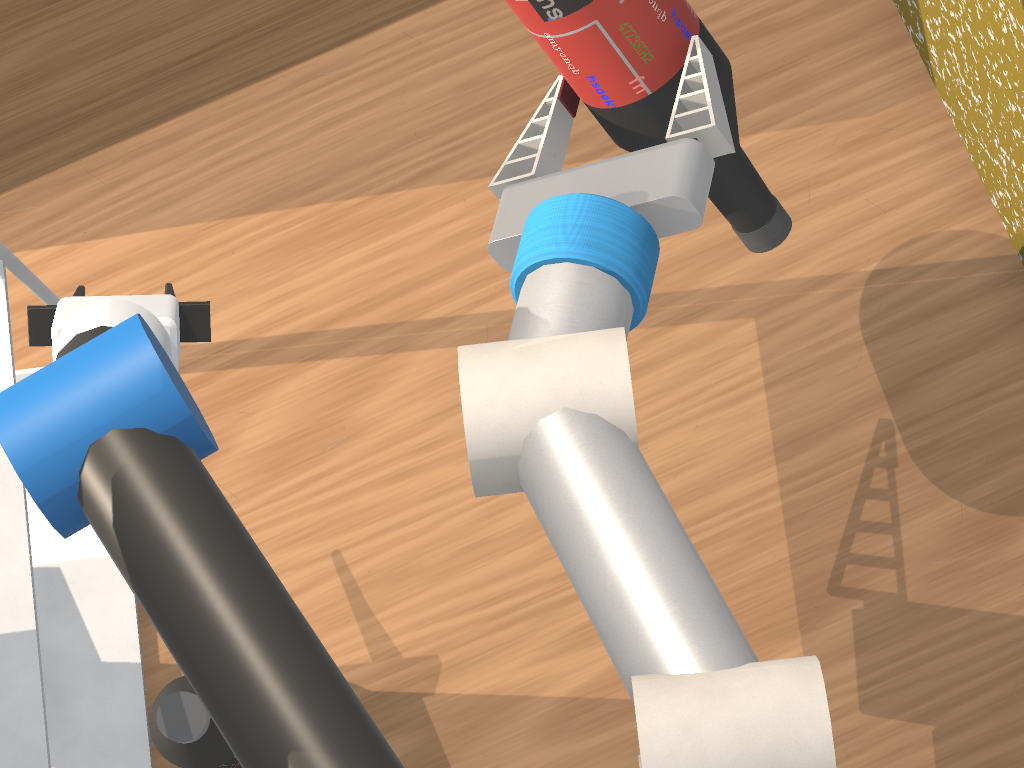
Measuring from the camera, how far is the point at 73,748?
5.648 feet

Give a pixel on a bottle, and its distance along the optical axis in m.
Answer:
(643, 86), 1.372 m

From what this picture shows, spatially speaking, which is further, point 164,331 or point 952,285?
point 952,285

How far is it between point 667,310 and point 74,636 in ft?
1.466

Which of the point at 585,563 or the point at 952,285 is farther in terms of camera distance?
the point at 952,285

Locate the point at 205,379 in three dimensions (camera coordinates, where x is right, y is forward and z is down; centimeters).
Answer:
(-20.5, 176.8, -0.3)

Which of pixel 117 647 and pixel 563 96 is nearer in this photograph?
pixel 563 96

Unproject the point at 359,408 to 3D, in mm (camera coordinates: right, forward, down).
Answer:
(-102, 1759, 16)

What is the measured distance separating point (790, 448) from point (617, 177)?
1.503ft

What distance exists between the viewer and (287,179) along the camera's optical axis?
5.872ft

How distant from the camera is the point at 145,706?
172.5 cm

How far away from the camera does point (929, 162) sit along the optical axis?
177.0 centimetres

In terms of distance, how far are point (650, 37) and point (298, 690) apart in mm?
412

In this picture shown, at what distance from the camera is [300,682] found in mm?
1146

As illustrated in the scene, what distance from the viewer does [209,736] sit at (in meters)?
1.579

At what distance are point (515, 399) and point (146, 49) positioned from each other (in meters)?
0.783

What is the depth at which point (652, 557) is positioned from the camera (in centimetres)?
116.5

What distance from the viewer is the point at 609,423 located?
4.024ft
